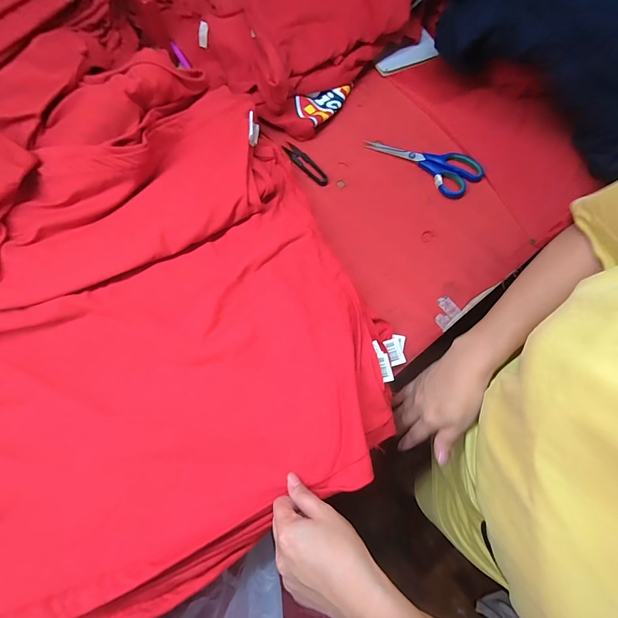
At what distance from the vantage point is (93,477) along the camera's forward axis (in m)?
0.34

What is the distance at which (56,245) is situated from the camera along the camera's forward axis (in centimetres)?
38.5

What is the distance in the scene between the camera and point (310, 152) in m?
0.48

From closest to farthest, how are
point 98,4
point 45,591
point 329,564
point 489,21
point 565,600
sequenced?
1. point 565,600
2. point 329,564
3. point 45,591
4. point 489,21
5. point 98,4

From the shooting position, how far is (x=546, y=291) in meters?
0.32

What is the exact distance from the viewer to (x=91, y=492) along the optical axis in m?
0.34

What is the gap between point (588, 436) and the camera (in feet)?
0.60

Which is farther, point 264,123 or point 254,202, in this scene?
point 264,123

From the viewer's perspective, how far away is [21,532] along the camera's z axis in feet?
1.04

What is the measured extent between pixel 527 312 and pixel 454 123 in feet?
1.23

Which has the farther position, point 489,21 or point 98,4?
point 98,4

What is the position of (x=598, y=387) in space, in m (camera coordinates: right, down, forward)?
(0.174, 0.047, 0.184)

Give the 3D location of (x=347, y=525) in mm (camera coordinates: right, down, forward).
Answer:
(36, 200, 283)

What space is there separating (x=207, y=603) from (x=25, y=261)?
54.0 centimetres

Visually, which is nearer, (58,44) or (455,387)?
(455,387)

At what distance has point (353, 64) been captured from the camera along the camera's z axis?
1.637 feet

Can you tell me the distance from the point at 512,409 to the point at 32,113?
0.64 m

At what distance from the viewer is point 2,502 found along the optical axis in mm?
328

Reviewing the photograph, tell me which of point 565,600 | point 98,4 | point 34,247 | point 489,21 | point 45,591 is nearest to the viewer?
point 565,600

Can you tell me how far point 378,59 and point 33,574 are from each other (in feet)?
2.71

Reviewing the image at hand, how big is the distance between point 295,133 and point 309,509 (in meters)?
0.51

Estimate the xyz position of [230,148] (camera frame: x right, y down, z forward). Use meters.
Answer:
(-0.110, -0.225, 0.429)

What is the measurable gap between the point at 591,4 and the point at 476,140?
0.638 feet
